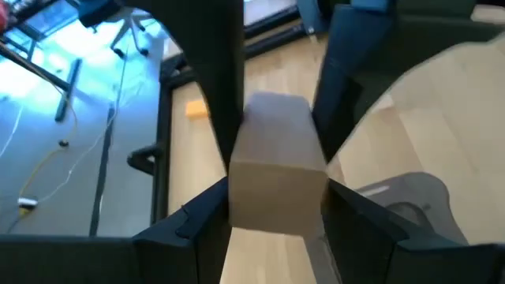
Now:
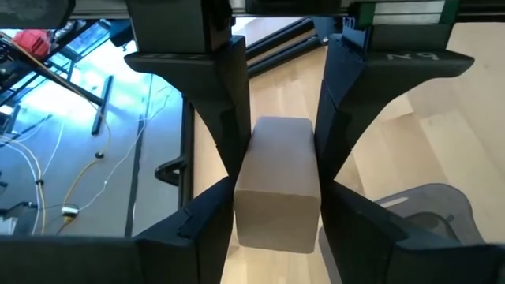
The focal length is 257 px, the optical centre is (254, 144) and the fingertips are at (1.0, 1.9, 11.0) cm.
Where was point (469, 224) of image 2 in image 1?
[444, 213]
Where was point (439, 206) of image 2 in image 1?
[418, 195]
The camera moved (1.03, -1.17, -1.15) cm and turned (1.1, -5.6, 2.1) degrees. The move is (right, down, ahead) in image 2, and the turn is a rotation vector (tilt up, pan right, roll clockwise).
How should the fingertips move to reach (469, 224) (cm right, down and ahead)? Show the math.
In image 1: (444, 213)
Lens distortion: small
With the camera's turn undone = (444, 213) rotated by (-1.1, 5.6, -2.1) degrees = (490, 216)
Shift in x = 490 − 469 = 21 px
Pixels from centre = 490 − 254 = 236 px
Depth = (focal length × move right − pixels from centre × move ahead) ÷ shift = (257 × 1.03 − 236 × (-1.15)) ÷ 21 = (264.71 − (-271.4)) ÷ 21 = 536.11 ÷ 21 = 25.5 cm
Right of the camera ≈ 21.6 cm
Down from the camera ≈ 8.1 cm
From the fingertips = (right, down, depth) − fingertips = (21.6, 8.1, 25.5) − (1.0, 1.9, 11.0) = (20.6, 6.2, 14.5) cm
Between the fingers? no
